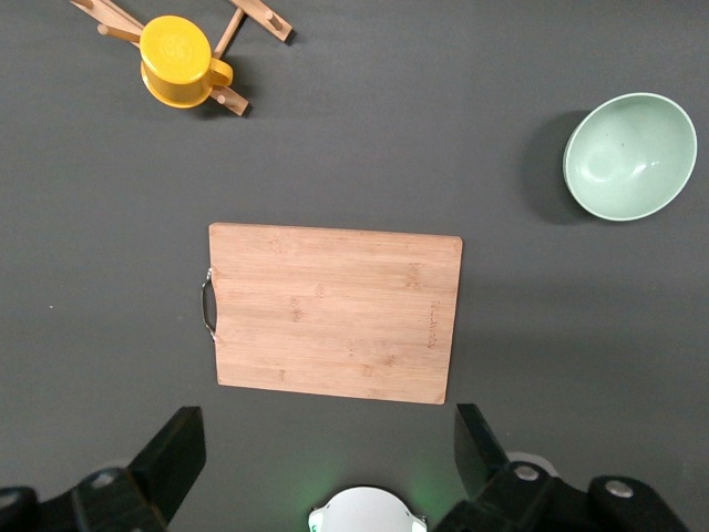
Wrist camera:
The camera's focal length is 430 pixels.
1. Assuming the axes x forward, y right, z down, what is the location of the yellow cup in meters relative to the camera?
(0.431, -0.179, -0.201)
